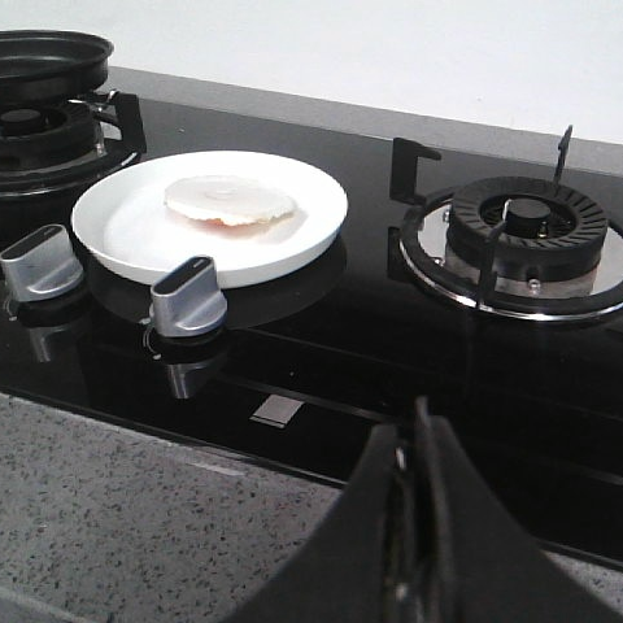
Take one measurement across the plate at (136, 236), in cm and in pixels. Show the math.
Real size ≈ 17.8 cm
Edge pixels: (73, 212), (340, 224)
Size in the image = sqrt((340 - 73)^2 + (224 - 212)^2) = 267 px
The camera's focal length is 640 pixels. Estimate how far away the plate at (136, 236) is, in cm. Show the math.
Distance from the camera = focal length * real size / size in the image = 640 * 17.8 / 267 = 42.7 cm
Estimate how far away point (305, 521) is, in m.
0.277
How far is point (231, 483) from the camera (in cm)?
29.0
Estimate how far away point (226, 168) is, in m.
0.524
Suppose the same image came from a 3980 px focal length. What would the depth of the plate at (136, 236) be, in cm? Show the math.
Distance from the camera = focal length * real size / size in the image = 3980 * 17.8 / 267 = 265.3 cm
